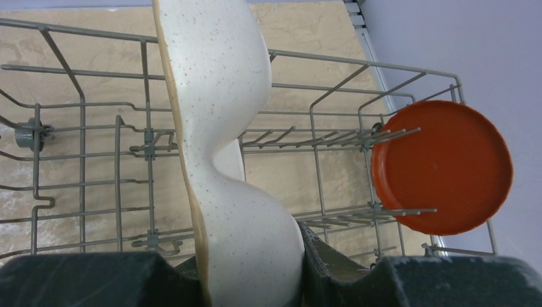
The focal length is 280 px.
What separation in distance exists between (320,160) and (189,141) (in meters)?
0.366

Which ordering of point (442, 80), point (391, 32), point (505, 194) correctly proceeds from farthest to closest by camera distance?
point (391, 32) → point (442, 80) → point (505, 194)

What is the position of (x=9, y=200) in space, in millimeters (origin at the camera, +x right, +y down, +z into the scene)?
(-278, 46, 287)

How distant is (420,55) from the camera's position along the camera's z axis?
50.4cm

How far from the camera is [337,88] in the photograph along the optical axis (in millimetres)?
357

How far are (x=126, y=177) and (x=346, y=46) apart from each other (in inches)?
16.88

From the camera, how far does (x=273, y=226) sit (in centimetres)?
8.9

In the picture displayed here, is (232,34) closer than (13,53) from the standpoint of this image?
Yes

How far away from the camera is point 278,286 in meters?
0.086

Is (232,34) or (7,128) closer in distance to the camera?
(232,34)

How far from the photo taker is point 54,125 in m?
0.313

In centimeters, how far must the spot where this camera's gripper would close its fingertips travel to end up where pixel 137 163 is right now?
25.2

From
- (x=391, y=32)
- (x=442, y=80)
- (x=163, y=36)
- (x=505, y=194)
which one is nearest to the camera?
(x=163, y=36)

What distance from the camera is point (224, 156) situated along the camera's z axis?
9.2 cm

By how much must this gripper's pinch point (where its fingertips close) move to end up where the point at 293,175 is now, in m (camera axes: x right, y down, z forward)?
(0.027, -0.009, 0.260)

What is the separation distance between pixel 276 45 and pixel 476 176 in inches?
13.31

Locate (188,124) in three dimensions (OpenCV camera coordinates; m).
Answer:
(-0.024, -0.009, 0.078)

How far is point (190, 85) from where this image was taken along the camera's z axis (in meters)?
0.078

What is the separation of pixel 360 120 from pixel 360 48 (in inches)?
7.17

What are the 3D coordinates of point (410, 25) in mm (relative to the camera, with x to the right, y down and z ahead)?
(250, -243, 509)

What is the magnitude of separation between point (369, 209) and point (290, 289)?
0.359m

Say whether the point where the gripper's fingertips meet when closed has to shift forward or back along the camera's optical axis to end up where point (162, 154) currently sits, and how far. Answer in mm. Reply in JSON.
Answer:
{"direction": "forward", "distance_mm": 178}

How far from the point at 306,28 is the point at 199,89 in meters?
0.466

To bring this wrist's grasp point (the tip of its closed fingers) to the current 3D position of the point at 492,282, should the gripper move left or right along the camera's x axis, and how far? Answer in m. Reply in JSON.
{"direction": "right", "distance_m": 0.027}

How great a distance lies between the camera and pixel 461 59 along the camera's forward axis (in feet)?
1.459

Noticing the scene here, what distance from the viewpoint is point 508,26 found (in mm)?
381

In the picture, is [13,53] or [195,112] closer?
[195,112]
